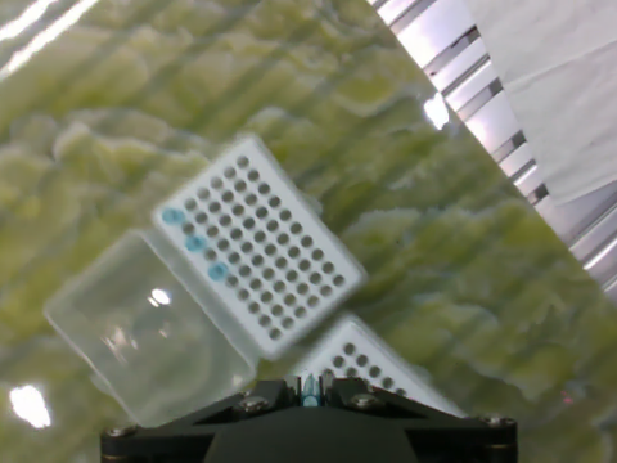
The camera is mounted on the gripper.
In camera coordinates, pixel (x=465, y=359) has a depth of 0.403 m.
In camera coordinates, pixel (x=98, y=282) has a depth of 0.398 m.
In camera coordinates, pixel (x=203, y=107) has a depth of 0.395 m.
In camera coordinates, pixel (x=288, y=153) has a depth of 0.396 m.
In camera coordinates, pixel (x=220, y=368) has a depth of 0.400 m.
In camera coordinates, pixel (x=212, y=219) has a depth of 0.346 m.
